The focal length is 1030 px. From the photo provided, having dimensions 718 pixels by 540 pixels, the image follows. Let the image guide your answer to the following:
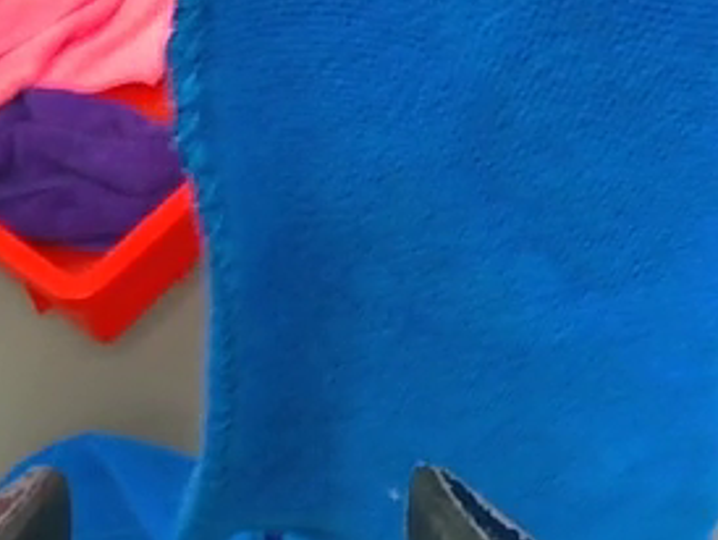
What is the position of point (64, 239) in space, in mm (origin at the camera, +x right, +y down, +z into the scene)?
(-178, -18, 610)

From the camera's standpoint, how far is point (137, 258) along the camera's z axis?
0.526m

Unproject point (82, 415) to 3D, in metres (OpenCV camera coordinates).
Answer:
(-0.154, 0.080, 0.555)

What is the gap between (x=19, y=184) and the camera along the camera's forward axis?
24.99 inches

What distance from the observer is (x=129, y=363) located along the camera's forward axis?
1.886 feet

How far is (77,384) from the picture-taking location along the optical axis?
1.858 ft

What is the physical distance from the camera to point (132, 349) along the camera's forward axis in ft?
1.902

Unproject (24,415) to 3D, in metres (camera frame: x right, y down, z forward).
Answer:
(-0.187, 0.081, 0.555)

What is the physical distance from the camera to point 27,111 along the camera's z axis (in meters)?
0.657

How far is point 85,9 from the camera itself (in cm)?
69.4

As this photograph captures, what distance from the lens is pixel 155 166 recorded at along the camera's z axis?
633 millimetres

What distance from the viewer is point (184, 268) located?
0.598 metres
